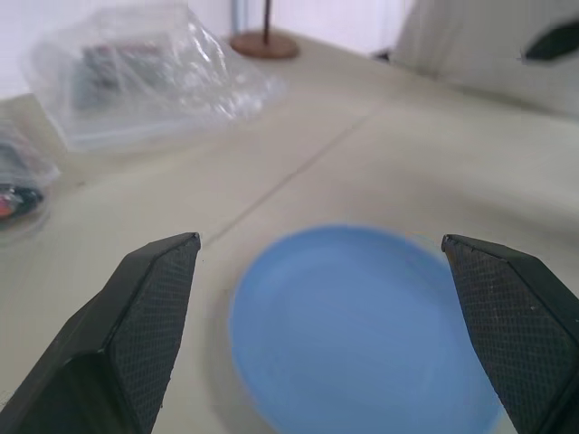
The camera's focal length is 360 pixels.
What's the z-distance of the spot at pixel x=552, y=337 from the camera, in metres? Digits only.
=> 0.062
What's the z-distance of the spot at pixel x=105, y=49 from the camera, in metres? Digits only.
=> 0.480
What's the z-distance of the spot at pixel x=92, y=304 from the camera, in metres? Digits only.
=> 0.065
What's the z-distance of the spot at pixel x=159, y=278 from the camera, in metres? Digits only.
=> 0.074
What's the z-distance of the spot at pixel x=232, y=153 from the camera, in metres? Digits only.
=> 0.433
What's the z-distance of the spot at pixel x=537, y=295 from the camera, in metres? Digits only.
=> 0.066
